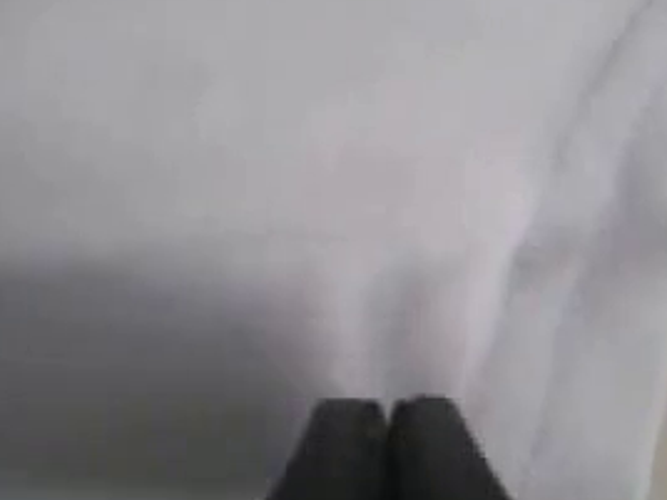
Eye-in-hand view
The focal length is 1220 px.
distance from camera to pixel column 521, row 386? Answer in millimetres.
approximately 155 millimetres
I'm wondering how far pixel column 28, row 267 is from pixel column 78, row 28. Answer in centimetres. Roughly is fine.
approximately 3 centimetres
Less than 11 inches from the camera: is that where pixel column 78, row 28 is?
yes
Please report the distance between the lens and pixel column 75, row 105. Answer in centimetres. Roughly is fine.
approximately 13 centimetres
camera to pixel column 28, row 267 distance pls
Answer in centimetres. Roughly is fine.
approximately 14 centimetres
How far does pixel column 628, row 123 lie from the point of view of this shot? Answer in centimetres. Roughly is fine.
approximately 15 centimetres
